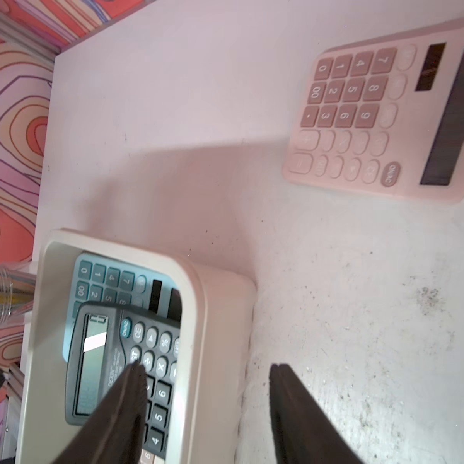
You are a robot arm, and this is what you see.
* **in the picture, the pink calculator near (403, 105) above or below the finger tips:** Above
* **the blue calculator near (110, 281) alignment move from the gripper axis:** 11.4 centimetres to the left, 8.5 centimetres down
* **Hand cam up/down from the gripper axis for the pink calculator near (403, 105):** Up
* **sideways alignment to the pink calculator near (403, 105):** 15.0 centimetres to the right
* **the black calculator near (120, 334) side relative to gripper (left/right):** Left
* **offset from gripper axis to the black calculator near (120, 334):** 9.0 centimetres to the left, 10.7 centimetres down
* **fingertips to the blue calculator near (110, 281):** 22.1 centimetres
